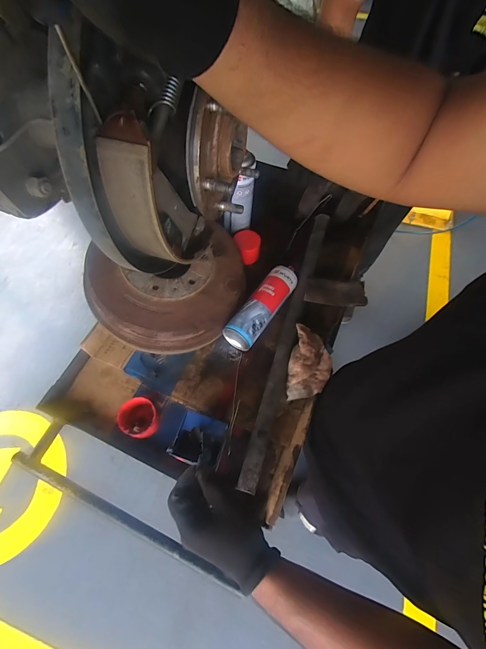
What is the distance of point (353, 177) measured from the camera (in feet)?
0.957

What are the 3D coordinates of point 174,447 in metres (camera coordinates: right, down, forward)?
(-0.107, 0.193, 0.480)

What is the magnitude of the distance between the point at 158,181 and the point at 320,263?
1.746 feet

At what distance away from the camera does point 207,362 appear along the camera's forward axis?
0.638 metres

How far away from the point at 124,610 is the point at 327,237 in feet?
4.731

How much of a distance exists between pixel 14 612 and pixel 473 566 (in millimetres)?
1742

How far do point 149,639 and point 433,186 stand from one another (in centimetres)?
152.0

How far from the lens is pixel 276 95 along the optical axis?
214mm

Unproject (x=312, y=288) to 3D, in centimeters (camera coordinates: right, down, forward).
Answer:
(15.0, -7.8, 69.1)

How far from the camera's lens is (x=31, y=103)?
0.399m

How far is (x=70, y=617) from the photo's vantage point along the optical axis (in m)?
1.106

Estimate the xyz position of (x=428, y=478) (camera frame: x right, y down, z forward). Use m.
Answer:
(0.137, 0.115, 0.233)

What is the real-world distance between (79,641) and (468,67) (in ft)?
6.512

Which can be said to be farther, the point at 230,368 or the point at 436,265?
the point at 436,265

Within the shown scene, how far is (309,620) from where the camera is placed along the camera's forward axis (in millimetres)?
303

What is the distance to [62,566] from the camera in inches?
47.90

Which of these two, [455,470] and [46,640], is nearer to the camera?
[455,470]

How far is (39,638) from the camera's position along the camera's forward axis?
1.091 metres

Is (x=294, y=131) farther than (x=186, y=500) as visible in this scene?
No

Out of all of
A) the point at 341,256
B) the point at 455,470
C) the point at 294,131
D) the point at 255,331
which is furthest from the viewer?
the point at 341,256

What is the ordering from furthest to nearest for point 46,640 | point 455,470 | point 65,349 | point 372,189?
point 65,349 → point 46,640 → point 372,189 → point 455,470

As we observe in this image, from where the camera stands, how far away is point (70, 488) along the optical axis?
1.728ft

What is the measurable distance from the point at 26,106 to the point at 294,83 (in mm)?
380
